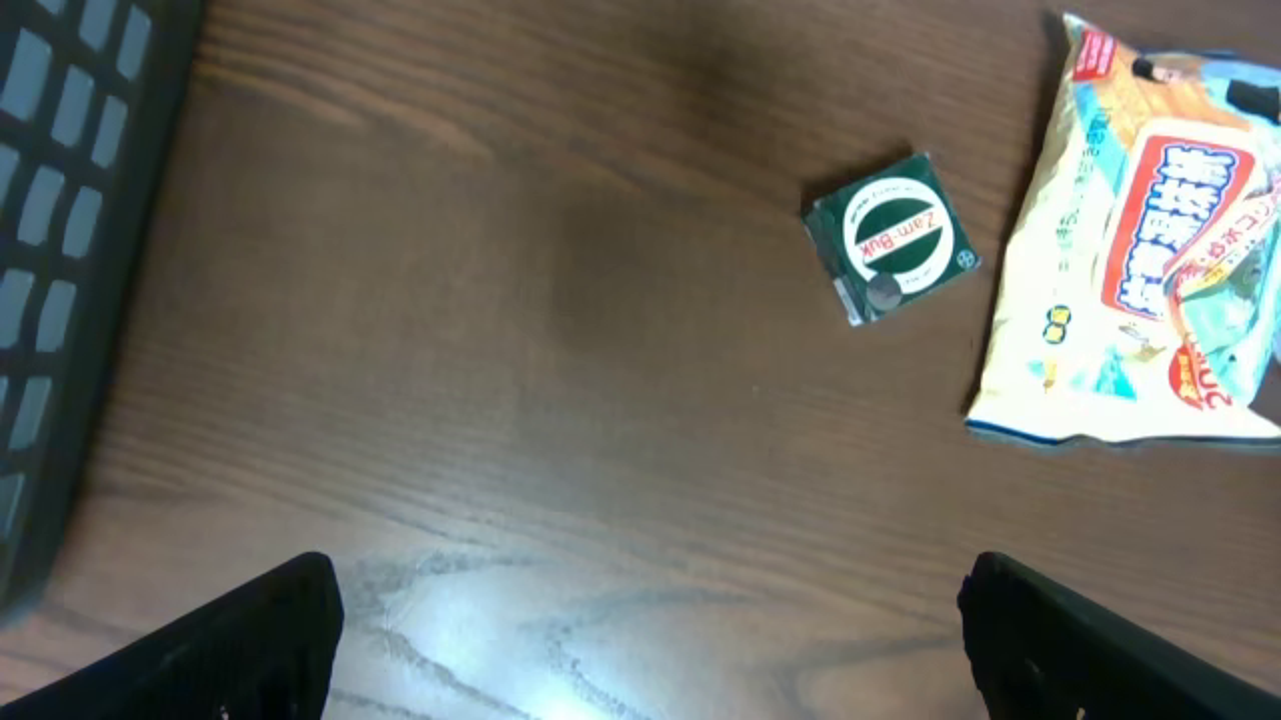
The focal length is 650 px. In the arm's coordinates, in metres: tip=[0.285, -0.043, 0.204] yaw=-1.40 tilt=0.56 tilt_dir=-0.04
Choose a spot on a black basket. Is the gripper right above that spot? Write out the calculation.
Black basket: at (95, 53)
Where the gripper would land: (583, 474)
Gap right in the image ~ -0.179 m
Gap up in the image ~ 0.153 m
Image right, in the arm's axes = (cos(yaw), sin(yaw)) = (cos(-1.40), sin(-1.40)) = (0.170, -0.985)
Image up, in the arm's axes = (-sin(yaw), cos(yaw)) = (0.985, 0.170)
Move = gap right * image right + gap up * image up = -0.179 * (0.170, -0.985) + 0.153 * (0.985, 0.170) = (0.120, 0.202) m
Goal = tip + move = (0.285, -0.043) + (0.120, 0.202) = (0.405, 0.159) m
Distance to move = sqrt(0.120**2 + 0.202**2) = 0.235 m
Lined up (within 0.02 m)? 0.235 >= 0.02, so no
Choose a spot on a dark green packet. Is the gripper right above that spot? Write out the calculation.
Dark green packet: at (883, 227)
Where the gripper would land: (583, 474)
Gap right in the image ~ 0.136 m
Gap up in the image ~ 0.117 m
Image right, in the arm's axes = (cos(yaw), sin(yaw)) = (cos(-1.40), sin(-1.40)) = (0.170, -0.985)
Image up, in the arm's axes = (-sin(yaw), cos(yaw)) = (0.985, 0.170)
Move = gap right * image right + gap up * image up = 0.136 * (0.170, -0.985) + 0.117 * (0.985, 0.170) = (0.138, -0.114) m
Goal = tip + move = (0.285, -0.043) + (0.138, -0.114) = (0.423, -0.157) m
Distance to move = sqrt(0.138**2 + (-0.114)**2) = 0.179 m
Lined up (within 0.02 m)? 0.179 >= 0.02, so no
